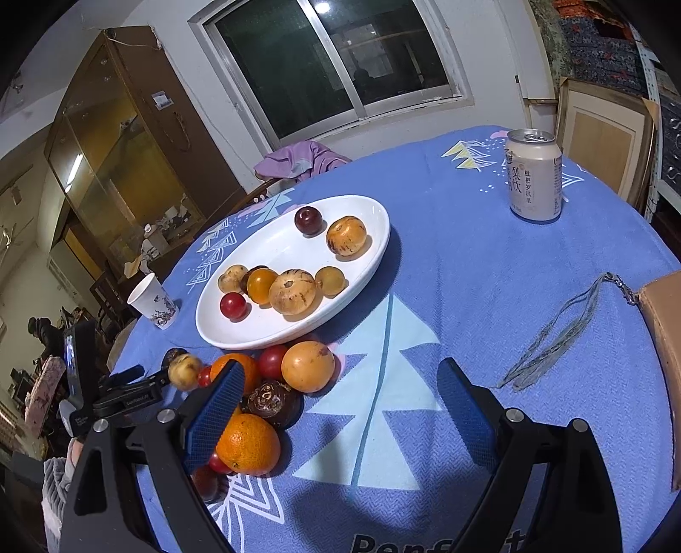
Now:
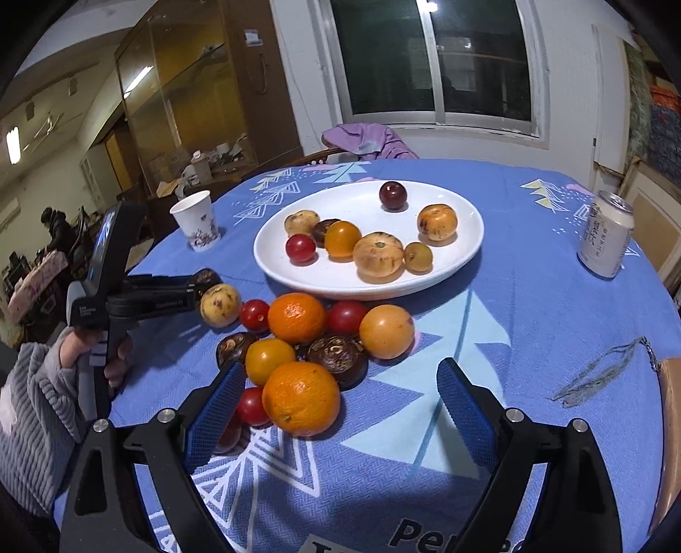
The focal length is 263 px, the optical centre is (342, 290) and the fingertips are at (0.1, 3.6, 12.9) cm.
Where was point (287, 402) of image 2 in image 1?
[229, 452]
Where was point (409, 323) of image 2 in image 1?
[322, 354]
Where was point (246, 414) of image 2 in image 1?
[215, 466]
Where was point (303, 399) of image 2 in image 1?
[238, 447]
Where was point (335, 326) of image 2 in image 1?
[266, 373]
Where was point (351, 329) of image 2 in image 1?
[278, 372]
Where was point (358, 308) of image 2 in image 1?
[281, 351]
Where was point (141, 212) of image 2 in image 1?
[92, 325]
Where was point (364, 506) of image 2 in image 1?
[318, 527]
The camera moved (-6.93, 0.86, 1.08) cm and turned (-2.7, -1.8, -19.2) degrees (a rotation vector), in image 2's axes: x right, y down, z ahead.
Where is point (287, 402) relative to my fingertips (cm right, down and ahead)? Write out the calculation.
In image 1: (229, 452)
Lens distortion: too large to triangulate
Depth ≈ 13.3 cm
Right of the camera ≈ -3.0 cm
Down from the camera ≈ 6.2 cm
From the fingertips = (right, down, depth) - fingertips = (-3.0, 6.2, 13.3) - (0.1, 3.6, 12.9) = (-3.1, 2.6, 0.4) cm
Between the fingers? no
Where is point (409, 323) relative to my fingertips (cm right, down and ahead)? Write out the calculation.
In image 1: (322, 354)
Lens distortion: small
Corrected for the turn = (322, 354) rotated by (2.7, 1.8, 19.2) degrees = (313, 332)
Disparity in x = 313 - 409 = -96 px
Pixels from centre = 313 - 342 = -29 px
Depth = (focal length · move right - pixels from centre · move ahead) / disparity = (263 · (-6.93) - (-29) · 1.08) / (-96) = (-1822.59 - (-31.32)) / (-96) = -1791.27 / (-96) = 18.7 cm
Right of the camera ≈ 4.9 cm
Down from the camera ≈ 2.4 cm
From the fingertips = (right, down, depth) - fingertips = (4.9, 2.4, 18.7) - (0.1, 3.6, 12.9) = (4.8, -1.2, 5.8) cm
Between the fingers? no
